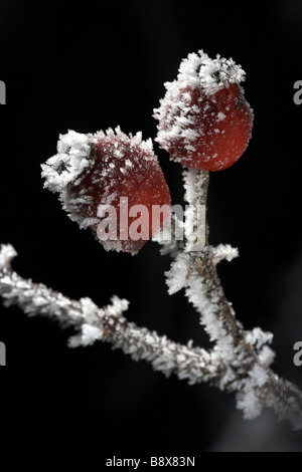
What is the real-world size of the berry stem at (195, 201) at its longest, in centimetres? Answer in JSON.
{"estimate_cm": 1.0}
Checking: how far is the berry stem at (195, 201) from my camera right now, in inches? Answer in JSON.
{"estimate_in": 3.7}
